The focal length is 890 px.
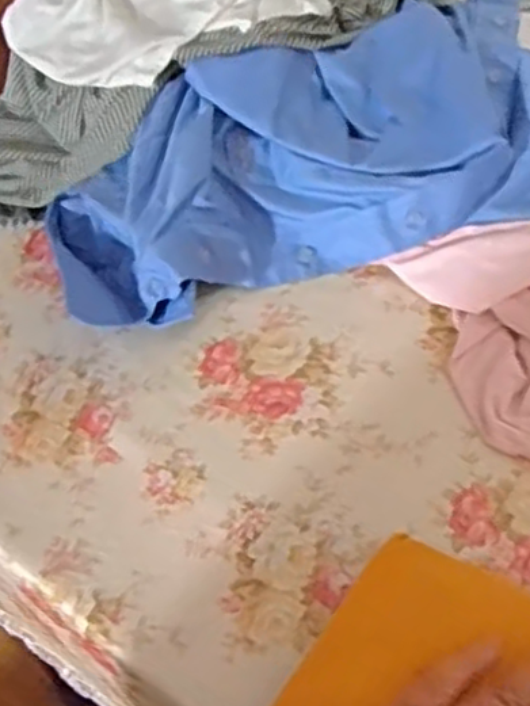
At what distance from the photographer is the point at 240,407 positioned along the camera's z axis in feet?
1.810

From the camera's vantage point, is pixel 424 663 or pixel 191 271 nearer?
pixel 424 663

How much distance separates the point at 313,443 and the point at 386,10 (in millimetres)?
406

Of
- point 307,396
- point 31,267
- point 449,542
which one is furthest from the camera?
point 31,267

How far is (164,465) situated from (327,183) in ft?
0.749

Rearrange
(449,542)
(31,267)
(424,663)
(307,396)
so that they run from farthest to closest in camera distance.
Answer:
(31,267) > (307,396) > (449,542) > (424,663)

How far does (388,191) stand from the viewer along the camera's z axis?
1.972 ft

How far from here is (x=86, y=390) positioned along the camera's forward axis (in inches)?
22.68

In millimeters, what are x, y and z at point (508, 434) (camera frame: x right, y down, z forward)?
(141, 48, 513)

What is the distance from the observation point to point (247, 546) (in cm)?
49.0

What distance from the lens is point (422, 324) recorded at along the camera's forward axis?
0.580 meters

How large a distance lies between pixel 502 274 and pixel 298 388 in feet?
0.481

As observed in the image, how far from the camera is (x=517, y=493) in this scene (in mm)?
493

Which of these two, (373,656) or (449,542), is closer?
(373,656)

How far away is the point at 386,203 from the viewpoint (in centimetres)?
60.1

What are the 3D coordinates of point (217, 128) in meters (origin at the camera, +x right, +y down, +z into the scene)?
(-0.034, -0.159, 0.643)

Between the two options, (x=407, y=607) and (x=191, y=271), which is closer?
(x=407, y=607)

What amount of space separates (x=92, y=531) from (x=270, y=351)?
163mm

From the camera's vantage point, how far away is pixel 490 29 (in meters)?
0.699

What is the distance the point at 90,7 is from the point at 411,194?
0.294 m

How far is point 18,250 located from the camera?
2.180 ft

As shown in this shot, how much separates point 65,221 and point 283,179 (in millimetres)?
159

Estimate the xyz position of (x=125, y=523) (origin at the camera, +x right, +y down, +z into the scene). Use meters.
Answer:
(-0.081, 0.099, 0.509)
